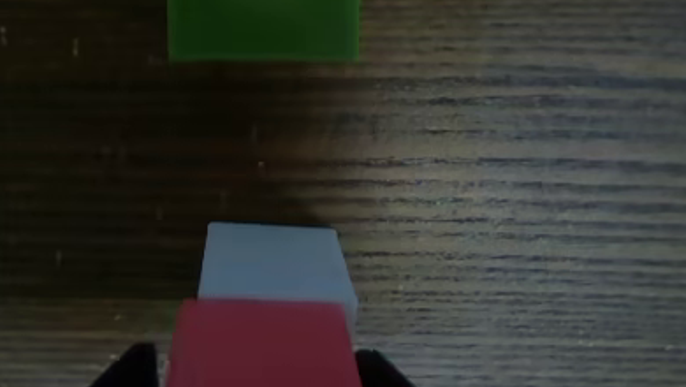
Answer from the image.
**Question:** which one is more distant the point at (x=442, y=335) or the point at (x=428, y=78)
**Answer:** The point at (x=442, y=335), I'd say.

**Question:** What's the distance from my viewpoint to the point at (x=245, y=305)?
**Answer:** Looks like 8.6 centimetres.

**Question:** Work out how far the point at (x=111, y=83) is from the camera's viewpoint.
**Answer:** Depth: 9.9 centimetres.

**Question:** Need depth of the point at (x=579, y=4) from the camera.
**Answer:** The depth is 10.9 centimetres.

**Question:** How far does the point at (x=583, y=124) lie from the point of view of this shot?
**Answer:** Estimated at 11.8 centimetres.

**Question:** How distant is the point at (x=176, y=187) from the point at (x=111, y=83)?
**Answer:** Roughly 2.3 centimetres in a straight line.

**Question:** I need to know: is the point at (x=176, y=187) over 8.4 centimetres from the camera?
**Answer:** yes

